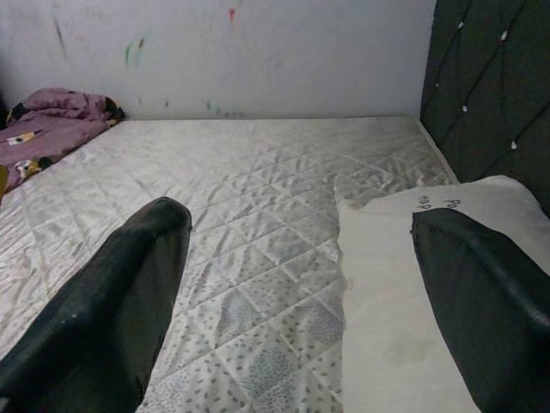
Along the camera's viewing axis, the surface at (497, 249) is 7.3 centimeters out.
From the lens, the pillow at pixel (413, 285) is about 44.0 centimeters away.
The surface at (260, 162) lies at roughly 110.3 centimeters from the camera.
